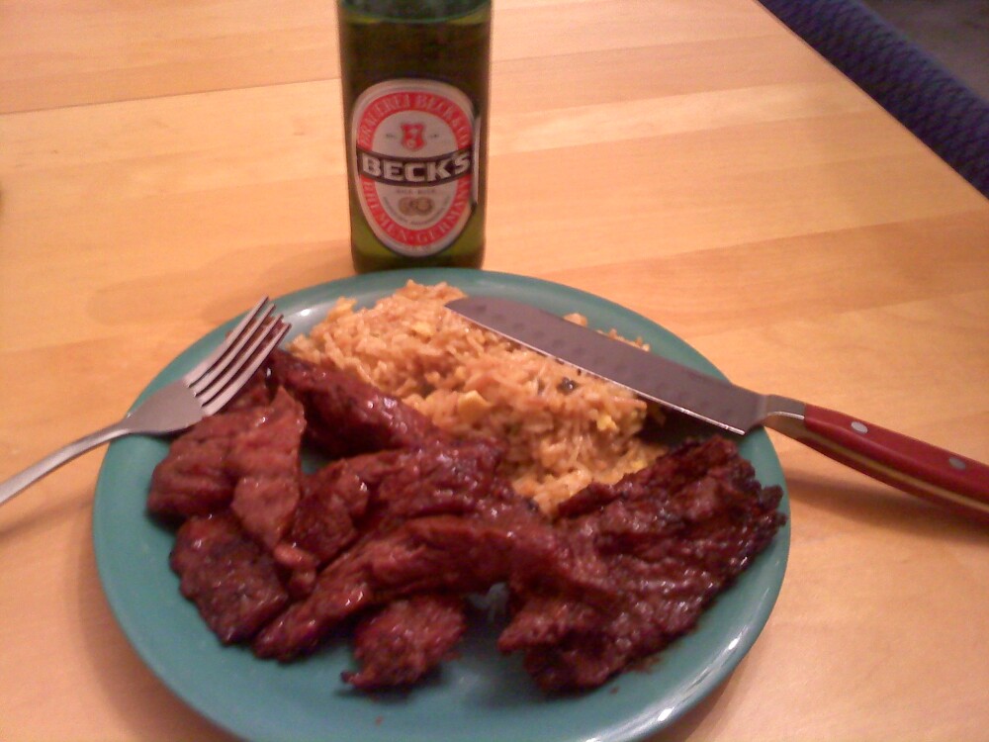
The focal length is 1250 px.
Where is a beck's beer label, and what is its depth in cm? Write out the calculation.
Position in the image: (413, 162)
Opposite edges: (407, 79), (421, 255)
Size in the image = √((421 − 407)² + (255 − 79)²) = 177 px
True size ≈ 7.7 cm
Depth = focal length × true size ÷ size in the image = 1250 × 7.7 ÷ 177 = 54.4 cm
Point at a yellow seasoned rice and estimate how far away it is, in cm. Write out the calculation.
Position in the image: (487, 391)
Opposite edges: (329, 314), (647, 462)
Size in the image = √((647 − 329)² + (462 − 314)²) = 351 px
True size ≈ 14.3 cm
Depth = focal length × true size ÷ size in the image = 1250 × 14.3 ÷ 351 = 50.9 cm
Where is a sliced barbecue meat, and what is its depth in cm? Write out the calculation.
Position in the image: (408, 571)
Opposite edges: (254, 642), (542, 520)
Size in the image = √((542 − 254)² + (642 − 520)²) = 313 px
True size ≈ 10.8 cm
Depth = focal length × true size ÷ size in the image = 1250 × 10.8 ÷ 313 = 43.1 cm
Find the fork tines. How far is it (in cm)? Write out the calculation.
Position in the image: (237, 356)
Opposite edges: (199, 400), (274, 305)
Size in the image = √((274 − 199)² + (400 − 305)²) = 121 px
True size ≈ 4.9 cm
Depth = focal length × true size ÷ size in the image = 1250 × 4.9 ÷ 121 = 50.6 cm
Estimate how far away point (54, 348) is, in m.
0.56
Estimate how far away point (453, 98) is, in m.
0.53
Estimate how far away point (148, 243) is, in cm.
63.3
